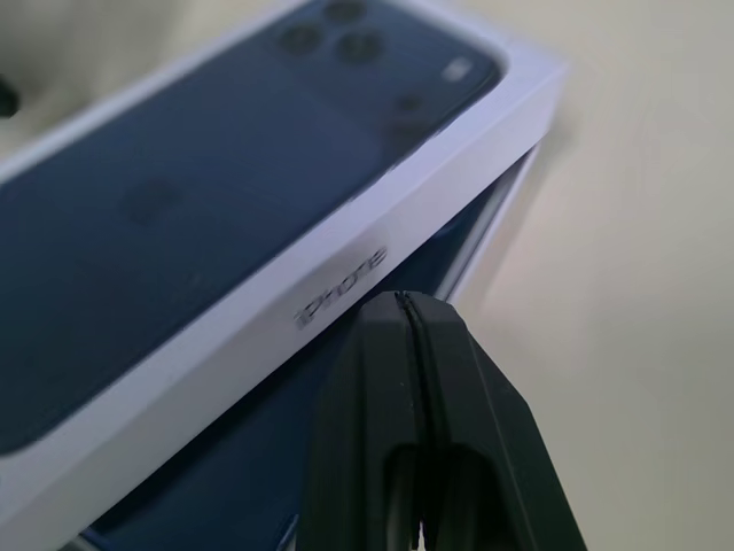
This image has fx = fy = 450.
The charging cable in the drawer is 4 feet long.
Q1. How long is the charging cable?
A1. The charging cable is 4 feet long.

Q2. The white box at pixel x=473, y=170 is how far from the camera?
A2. 4 inches.

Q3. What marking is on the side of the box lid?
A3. The side of the lid has the word "iPhone" printed on it.

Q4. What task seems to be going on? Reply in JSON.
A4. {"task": "opening or closing a phone box"}

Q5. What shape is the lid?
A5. The lid is a shallow rectangular shape.

